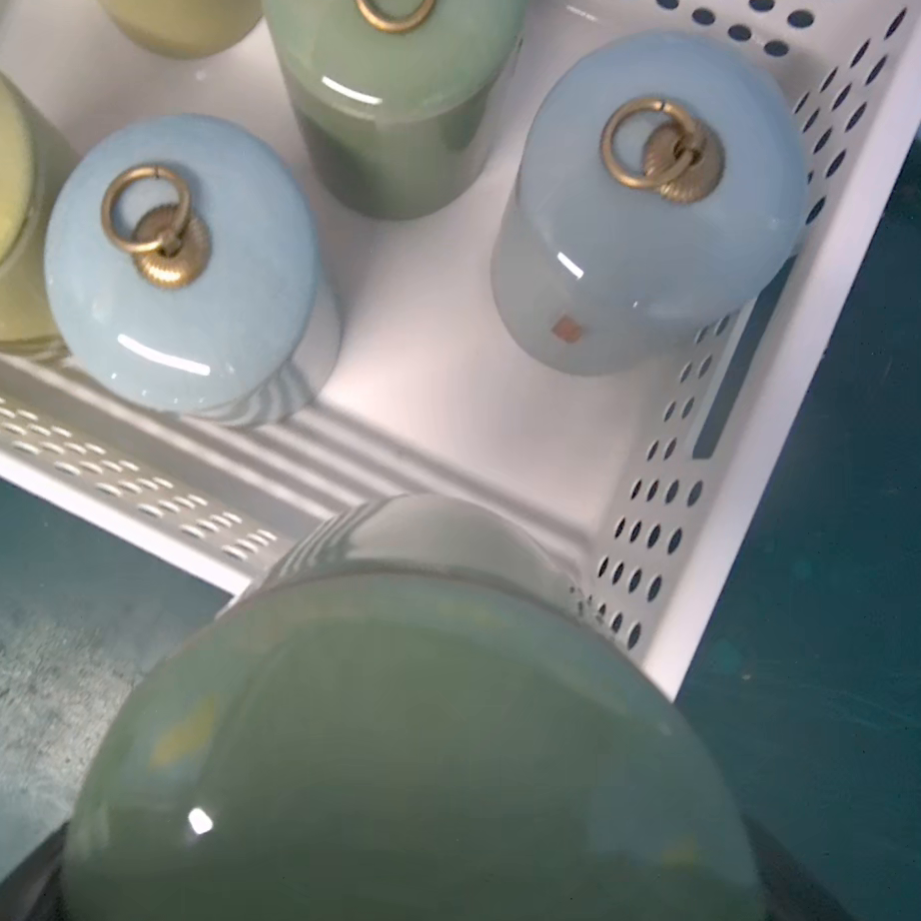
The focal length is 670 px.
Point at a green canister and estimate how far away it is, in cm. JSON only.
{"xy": [397, 4], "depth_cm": 18.9}
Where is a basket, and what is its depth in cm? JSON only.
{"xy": [629, 461], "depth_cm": 27.4}
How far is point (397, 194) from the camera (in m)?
0.254
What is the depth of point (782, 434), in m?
0.198
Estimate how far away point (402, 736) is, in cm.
6.8
